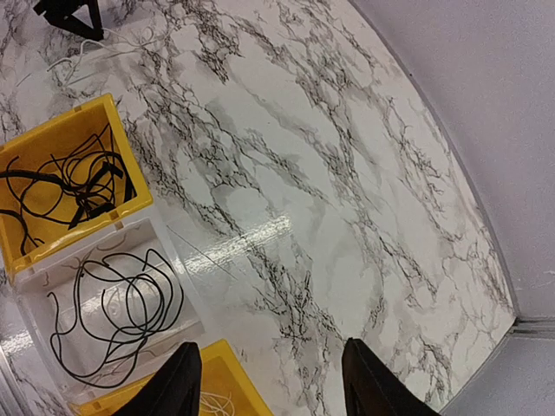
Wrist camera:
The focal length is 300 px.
Q: What depth does the camera see the spot at (91, 36) at?
Options: 143mm | 306mm | 67mm
A: 306mm
Q: Which is the more faraway one, the spot at (393, 225) or the spot at (127, 301)?
Options: the spot at (127, 301) | the spot at (393, 225)
A: the spot at (393, 225)
Q: Tell me if the spot at (247, 356) is nearer to the camera than 200mm.
Options: No | Yes
A: No
Q: Can you measure the spot at (247, 356) to the spot at (274, 193)?
Options: 96mm | 182mm | 51mm
A: 182mm
